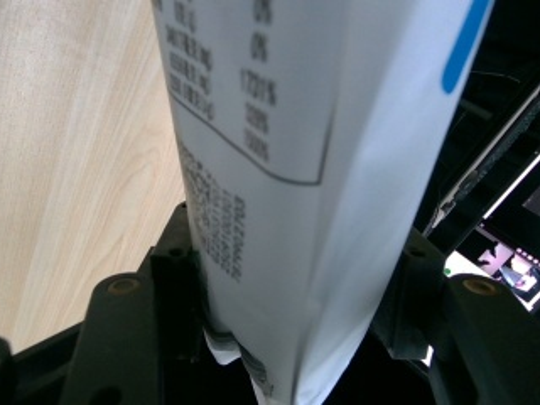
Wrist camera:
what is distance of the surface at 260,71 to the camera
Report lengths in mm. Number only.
43
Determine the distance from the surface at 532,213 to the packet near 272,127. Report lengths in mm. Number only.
1631
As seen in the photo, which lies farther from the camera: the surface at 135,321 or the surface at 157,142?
surface at 157,142
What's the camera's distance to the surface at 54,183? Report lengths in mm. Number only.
213
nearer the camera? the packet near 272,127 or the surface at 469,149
packet near 272,127
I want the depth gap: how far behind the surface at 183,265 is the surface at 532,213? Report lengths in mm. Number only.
1293
